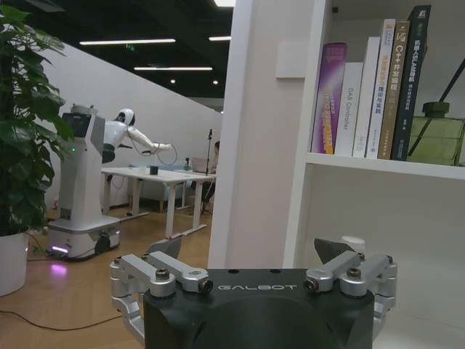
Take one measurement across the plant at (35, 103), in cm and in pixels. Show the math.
Actual size: about 130.0 cm
Endpoints: (35, 30), (35, 227)
Size in the image = 227 - 30 = 197 px
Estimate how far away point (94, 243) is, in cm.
258.5
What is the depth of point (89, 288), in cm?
208.0
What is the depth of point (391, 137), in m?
0.488
